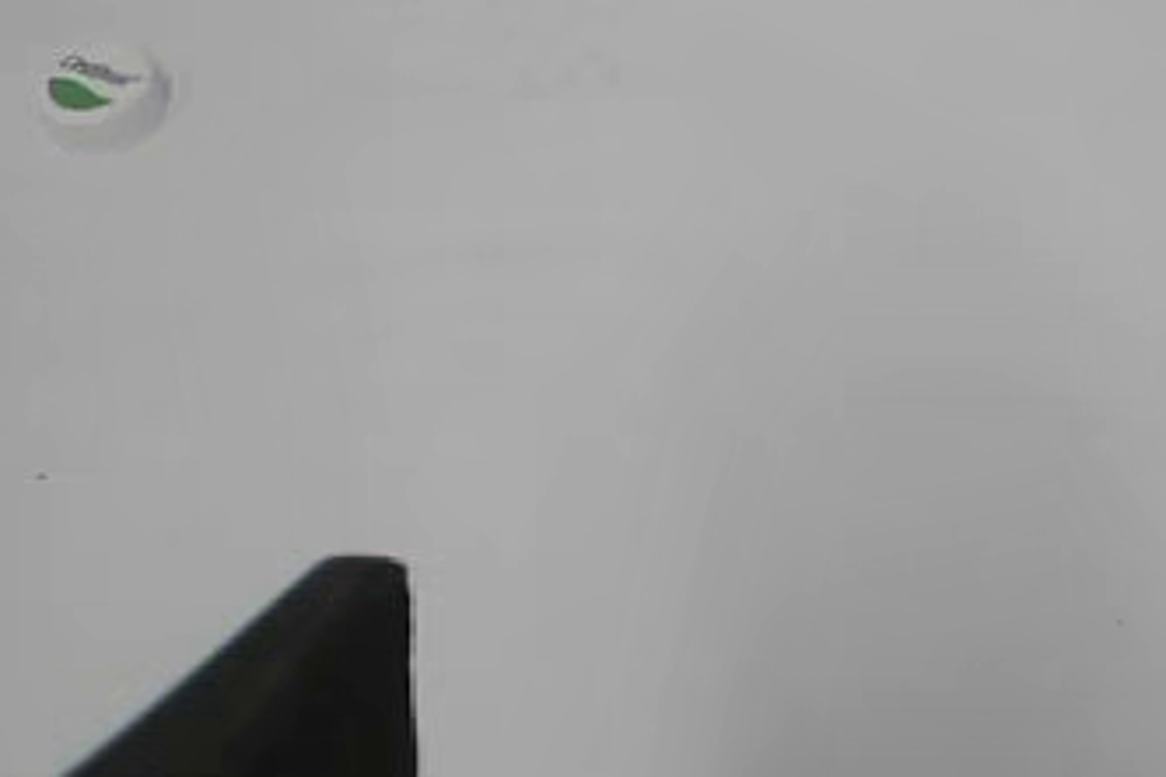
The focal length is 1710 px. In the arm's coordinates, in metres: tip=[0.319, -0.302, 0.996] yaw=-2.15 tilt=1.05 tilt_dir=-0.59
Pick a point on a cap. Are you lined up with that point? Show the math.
Cap: pixel (106, 92)
Spot straight below the gripper: below the image
Offset right in the image: about -0.183 m
Offset up in the image: about 0.278 m
Image right, in the arm's axes = (cos(yaw), sin(yaw)) = (cos(-2.15), sin(-2.15)) = (-0.547, -0.837)
Image up, in the arm's axes = (-sin(yaw), cos(yaw)) = (0.837, -0.547)
Move = offset right * image right + offset up * image up = -0.183 * (-0.547, -0.837) + 0.278 * (0.837, -0.547) = (0.333, 0.001) m
Target = tip + move = (0.319, -0.302) + (0.333, 0.001) = (0.652, -0.301) m
Distance to move = sqrt(0.333^2 + 0.001^2) = 0.333 m
Lined up (within 0.02 m)? 0.333 >= 0.02, so no
